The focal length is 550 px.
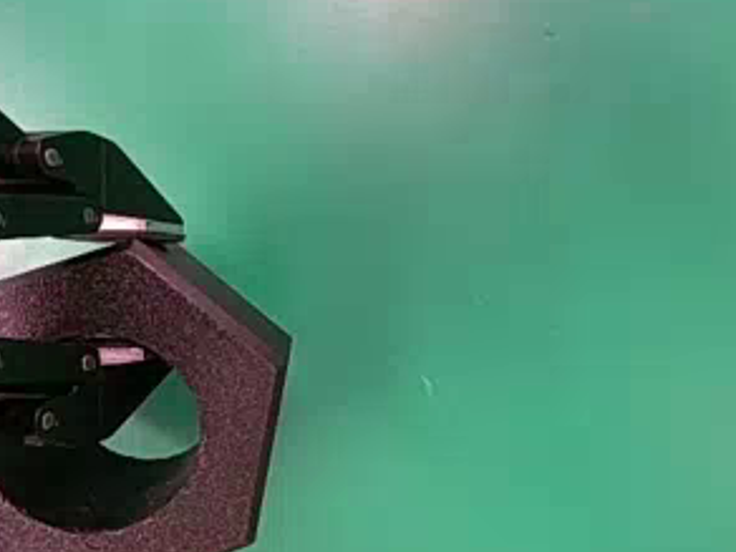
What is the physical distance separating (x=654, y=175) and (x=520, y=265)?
0.246ft

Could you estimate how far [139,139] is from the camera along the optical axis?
0.688 ft

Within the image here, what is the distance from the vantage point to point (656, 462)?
26.4 centimetres

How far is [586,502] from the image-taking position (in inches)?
10.30

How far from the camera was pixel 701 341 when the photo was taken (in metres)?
0.26

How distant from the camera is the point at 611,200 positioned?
238 millimetres

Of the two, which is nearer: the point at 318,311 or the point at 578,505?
the point at 318,311

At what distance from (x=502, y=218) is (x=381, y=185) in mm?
54

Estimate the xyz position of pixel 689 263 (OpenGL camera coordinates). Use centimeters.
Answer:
(15.3, 0.6, -24.9)

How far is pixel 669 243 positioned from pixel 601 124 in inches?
2.58

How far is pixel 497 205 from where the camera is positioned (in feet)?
0.76

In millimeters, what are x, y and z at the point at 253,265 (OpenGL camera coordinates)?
(-45, 4, -221)

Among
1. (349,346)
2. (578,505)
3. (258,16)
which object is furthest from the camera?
(578,505)

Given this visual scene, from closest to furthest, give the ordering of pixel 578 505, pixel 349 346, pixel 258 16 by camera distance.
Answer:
pixel 258 16, pixel 349 346, pixel 578 505

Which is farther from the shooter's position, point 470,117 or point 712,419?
point 712,419

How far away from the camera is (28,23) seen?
0.20m

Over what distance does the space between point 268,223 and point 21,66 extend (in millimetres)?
101

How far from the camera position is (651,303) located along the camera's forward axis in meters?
0.25

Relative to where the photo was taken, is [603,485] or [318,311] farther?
[603,485]

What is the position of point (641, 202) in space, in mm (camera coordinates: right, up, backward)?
(125, 33, -241)

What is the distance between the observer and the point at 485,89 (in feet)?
0.73

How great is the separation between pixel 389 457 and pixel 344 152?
13.4 centimetres

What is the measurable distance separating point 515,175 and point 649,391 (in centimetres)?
12.8
